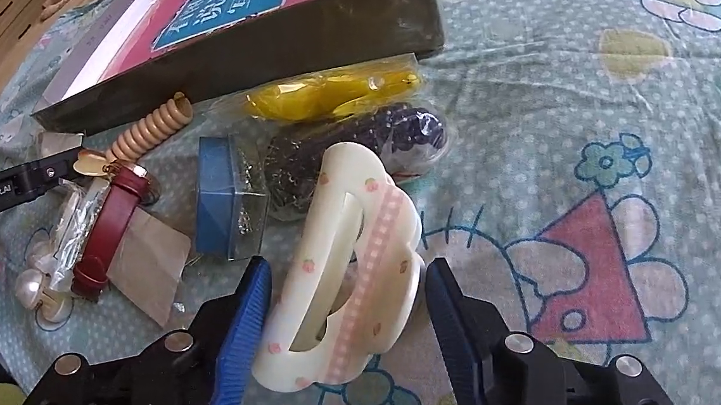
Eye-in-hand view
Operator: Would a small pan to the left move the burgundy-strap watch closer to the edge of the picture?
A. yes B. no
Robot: B
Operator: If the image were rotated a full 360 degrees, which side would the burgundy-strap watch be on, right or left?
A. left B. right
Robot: A
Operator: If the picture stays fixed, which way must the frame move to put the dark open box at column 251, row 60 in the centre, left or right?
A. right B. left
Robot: B
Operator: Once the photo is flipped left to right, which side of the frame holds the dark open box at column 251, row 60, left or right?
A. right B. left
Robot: A
